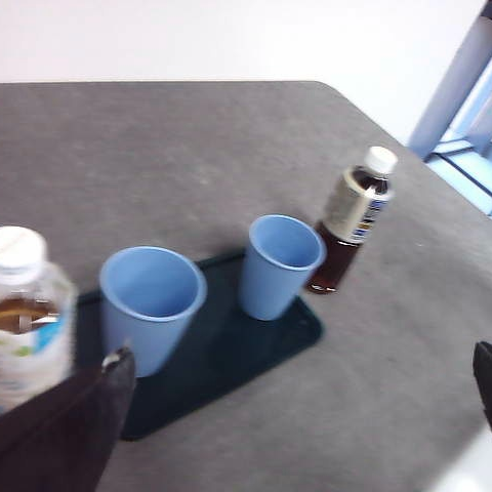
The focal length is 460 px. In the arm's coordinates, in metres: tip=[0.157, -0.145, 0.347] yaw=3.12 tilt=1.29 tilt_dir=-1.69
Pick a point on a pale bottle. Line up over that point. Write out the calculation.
Pale bottle: at (11, 308)
Spot straight below the gripper: below the image
Gap right in the image ≈ -0.131 m
Gap up in the image ≈ 0.113 m
Image right, in the arm's axes = (cos(yaw), sin(yaw)) = (cos(3.12), sin(3.12)) = (-1.000, 0.022)
Image up, in the arm's axes = (-sin(yaw), cos(yaw)) = (-0.022, -1.000)
Move = gap right × image right + gap up × image up = -0.131 × (-1.000, 0.022) + 0.113 × (-0.022, -1.000) = (0.129, -0.116) m
New position = tip + move = (0.157, -0.145) + (0.129, -0.116) = (0.286, -0.261) m
Distance to move = √(0.129² + (-0.116)²) = 0.173 m
Lined up before moving (within 0.02 m)? 0.173 ≥ 0.02, so no
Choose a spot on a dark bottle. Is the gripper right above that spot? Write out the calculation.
Dark bottle: at (352, 215)
Spot straight below the gripper: below the image
Gap right in the image ≈ 0.115 m
Gap up in the image ≈ 0.371 m
Image right, in the arm's axes = (cos(yaw), sin(yaw)) = (cos(3.12), sin(3.12)) = (-1.000, 0.022)
Image up, in the arm's axes = (-sin(yaw), cos(yaw)) = (-0.022, -1.000)
Move = gap right × image right + gap up × image up = 0.115 × (-1.000, 0.022) + 0.371 × (-0.022, -1.000) = (-0.123, -0.368) m
New position = tip + move = (0.157, -0.145) + (-0.123, -0.368) = (0.034, -0.513) m
Distance to move = √((-0.123)² + (-0.368)²) = 0.388 m
Lined up (within 0.02 m)? 0.388 ≥ 0.02, so no
